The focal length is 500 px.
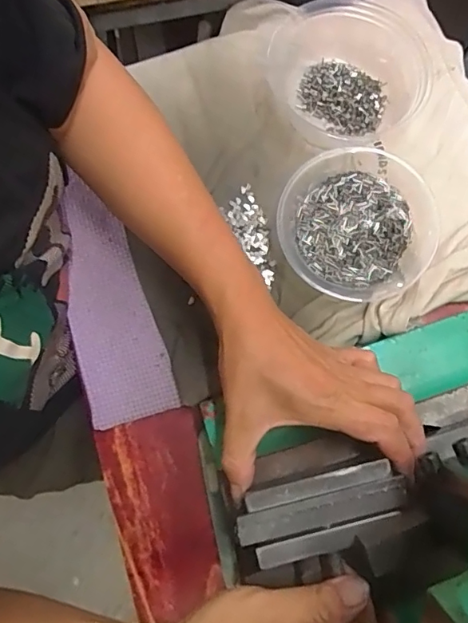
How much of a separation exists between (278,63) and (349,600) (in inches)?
16.73

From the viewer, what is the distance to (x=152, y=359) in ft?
1.378

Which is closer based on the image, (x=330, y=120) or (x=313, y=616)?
(x=313, y=616)

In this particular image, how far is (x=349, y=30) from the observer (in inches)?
17.75

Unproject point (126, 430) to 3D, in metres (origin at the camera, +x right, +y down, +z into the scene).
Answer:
(-0.085, 0.093, 0.422)

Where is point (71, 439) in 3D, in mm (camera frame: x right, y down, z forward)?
(-153, 119, 505)

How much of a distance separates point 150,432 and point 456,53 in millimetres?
454

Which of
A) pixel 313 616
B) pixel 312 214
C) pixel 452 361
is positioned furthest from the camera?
pixel 312 214

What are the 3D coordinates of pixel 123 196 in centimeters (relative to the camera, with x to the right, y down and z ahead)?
(-7.2, -7.6, 32.8)

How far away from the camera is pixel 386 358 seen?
14.38 inches

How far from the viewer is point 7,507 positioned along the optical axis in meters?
1.119

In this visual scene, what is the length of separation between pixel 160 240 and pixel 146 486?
0.203 meters

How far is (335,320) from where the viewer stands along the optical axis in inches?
15.71

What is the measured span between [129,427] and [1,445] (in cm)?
9.5

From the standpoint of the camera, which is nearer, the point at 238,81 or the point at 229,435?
the point at 229,435

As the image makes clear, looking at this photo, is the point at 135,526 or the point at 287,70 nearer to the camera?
the point at 135,526

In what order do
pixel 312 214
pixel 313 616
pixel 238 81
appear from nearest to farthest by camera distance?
pixel 313 616
pixel 312 214
pixel 238 81

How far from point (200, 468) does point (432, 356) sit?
0.646 feet

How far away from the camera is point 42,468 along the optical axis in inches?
19.75

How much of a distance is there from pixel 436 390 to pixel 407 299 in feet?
0.249

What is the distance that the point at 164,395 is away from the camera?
418 mm

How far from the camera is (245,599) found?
282mm

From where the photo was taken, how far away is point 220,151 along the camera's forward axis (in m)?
0.445
